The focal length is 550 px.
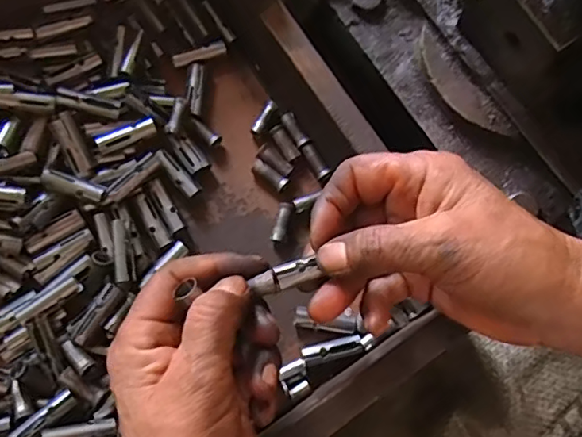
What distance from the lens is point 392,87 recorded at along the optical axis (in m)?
0.35

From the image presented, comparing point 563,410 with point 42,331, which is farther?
point 563,410

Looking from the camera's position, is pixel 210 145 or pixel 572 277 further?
pixel 210 145

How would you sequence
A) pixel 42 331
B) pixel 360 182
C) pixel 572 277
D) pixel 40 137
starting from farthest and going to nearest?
1. pixel 40 137
2. pixel 42 331
3. pixel 360 182
4. pixel 572 277

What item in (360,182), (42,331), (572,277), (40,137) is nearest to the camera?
(572,277)

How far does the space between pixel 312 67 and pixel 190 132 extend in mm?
89

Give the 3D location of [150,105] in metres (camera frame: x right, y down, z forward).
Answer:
(-0.088, -0.071, 0.344)

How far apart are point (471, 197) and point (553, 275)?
0.148ft

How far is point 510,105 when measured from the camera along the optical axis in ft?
1.08

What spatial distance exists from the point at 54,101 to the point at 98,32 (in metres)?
0.06

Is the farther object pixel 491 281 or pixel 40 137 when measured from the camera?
pixel 40 137

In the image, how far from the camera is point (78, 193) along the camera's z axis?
32.3 cm

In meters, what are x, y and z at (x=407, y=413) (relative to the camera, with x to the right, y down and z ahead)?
(0.073, 0.122, 0.344)

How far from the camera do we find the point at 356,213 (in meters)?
0.28

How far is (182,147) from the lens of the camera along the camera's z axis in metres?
0.35

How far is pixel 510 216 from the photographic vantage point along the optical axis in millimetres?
228

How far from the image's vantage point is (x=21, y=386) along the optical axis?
302 mm

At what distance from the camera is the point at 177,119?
34.2 cm

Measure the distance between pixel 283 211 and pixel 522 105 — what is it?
0.511 feet

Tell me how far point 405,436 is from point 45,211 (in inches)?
10.00

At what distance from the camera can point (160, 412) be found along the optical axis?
21.2cm

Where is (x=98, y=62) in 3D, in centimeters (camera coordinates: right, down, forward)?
(-12.2, -9.9, 34.7)

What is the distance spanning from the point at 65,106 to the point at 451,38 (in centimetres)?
23.8
